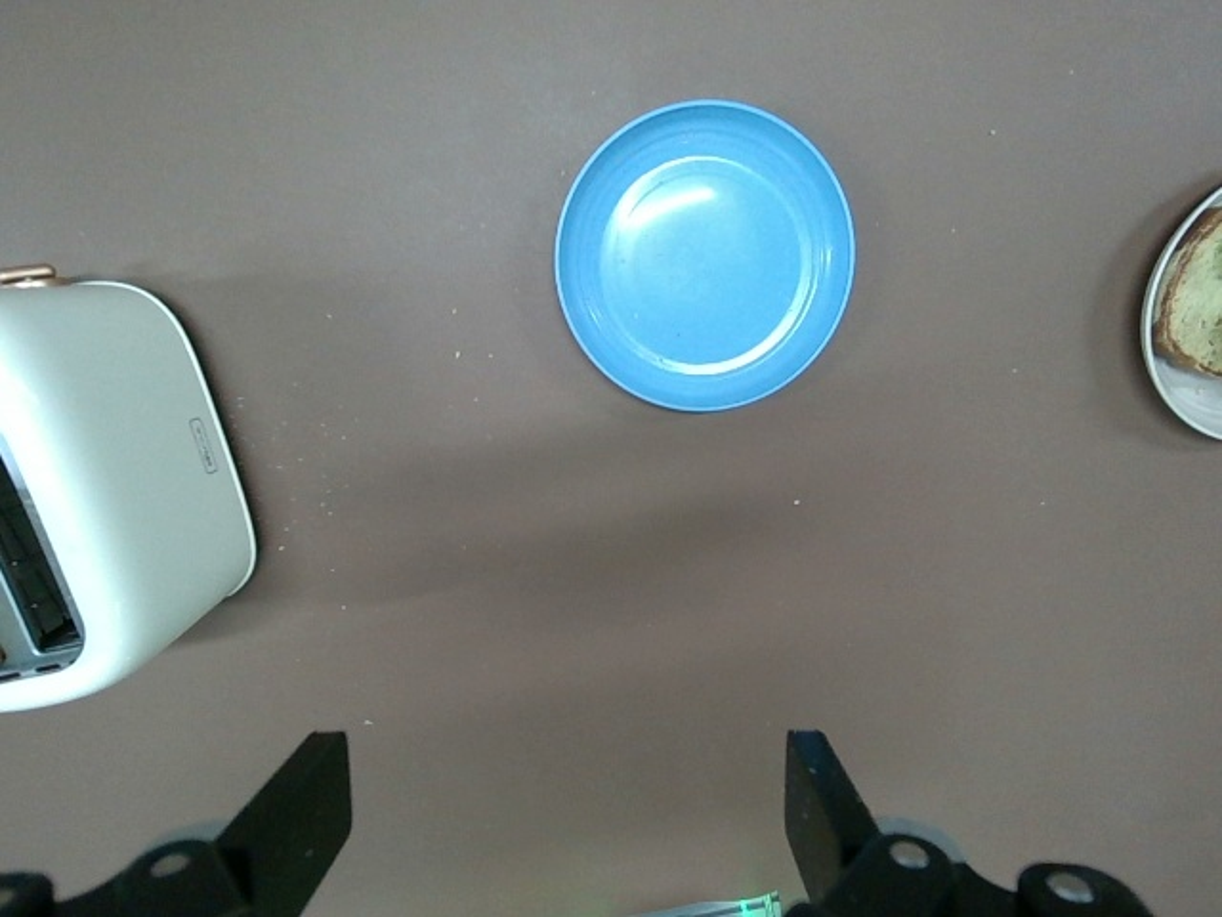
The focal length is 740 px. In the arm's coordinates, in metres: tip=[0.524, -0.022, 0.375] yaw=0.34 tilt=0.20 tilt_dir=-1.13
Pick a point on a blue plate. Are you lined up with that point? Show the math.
Blue plate: at (707, 230)
Going straight down, the gripper lands at: (590, 406)
Gap right in the image ≈ 0.081 m
Gap up in the image ≈ 0.119 m
Image right, in the arm's axes = (cos(yaw), sin(yaw)) = (cos(0.34), sin(0.34)) = (0.943, 0.333)
Image up, in the arm's axes = (-sin(yaw), cos(yaw)) = (-0.333, 0.943)
Move = gap right * image right + gap up * image up = 0.081 * (0.943, 0.333) + 0.119 * (-0.333, 0.943) = (0.037, 0.139) m
Target = tip + move = (0.524, -0.022) + (0.037, 0.139) = (0.561, 0.117) m
Length of the move = sqrt(0.037^2 + 0.139^2) = 0.144 m
Lined up (within 0.02 m)? 0.144 >= 0.02, so no
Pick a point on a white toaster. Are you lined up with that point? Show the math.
White toaster: at (125, 516)
Going straight down, the gripper lands at: (590, 406)
Gap right in the image ≈ -0.251 m
Gap up in the image ≈ -0.026 m
Image right, in the arm's axes = (cos(yaw), sin(yaw)) = (cos(0.34), sin(0.34)) = (0.943, 0.333)
Image up, in the arm's axes = (-sin(yaw), cos(yaw)) = (-0.333, 0.943)
Move = gap right * image right + gap up * image up = -0.251 * (0.943, 0.333) + (-0.026) * (-0.333, 0.943) = (-0.228, -0.108) m
Target = tip + move = (0.524, -0.022) + (-0.228, -0.108) = (0.296, -0.130) m
Length of the move = sqrt((-0.228)^2 + (-0.108)^2) = 0.252 m
Lined up (within 0.02 m)? 0.252 >= 0.02, so no
